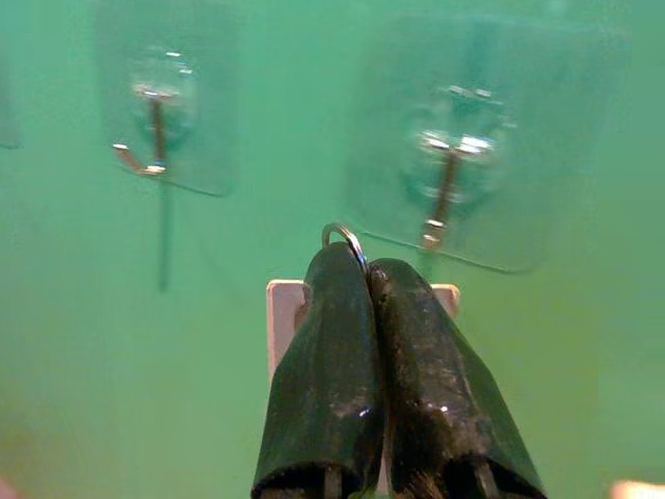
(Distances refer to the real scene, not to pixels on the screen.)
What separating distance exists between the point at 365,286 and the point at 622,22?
78 millimetres

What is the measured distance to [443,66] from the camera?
0.105 metres

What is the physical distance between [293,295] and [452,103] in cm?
6.4

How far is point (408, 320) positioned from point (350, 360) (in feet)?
0.041

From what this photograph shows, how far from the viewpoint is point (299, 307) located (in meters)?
0.105

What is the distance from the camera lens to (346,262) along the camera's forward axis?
0.091 m

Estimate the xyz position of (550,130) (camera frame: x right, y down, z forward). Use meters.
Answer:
(0.052, -0.027, 0.101)

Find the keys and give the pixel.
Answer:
[343,237]

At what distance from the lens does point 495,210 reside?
0.366 ft

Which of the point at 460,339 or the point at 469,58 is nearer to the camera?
the point at 460,339

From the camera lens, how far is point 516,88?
0.101 meters

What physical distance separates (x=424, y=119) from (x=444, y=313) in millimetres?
60

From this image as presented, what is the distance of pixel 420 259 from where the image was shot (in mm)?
122

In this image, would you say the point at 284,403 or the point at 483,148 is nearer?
the point at 284,403

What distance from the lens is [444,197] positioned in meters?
0.115

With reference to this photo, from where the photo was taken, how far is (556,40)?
3.70 inches

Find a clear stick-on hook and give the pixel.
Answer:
(445,186)

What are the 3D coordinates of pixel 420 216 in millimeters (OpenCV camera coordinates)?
(25, -8, 119)

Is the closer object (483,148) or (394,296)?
(394,296)
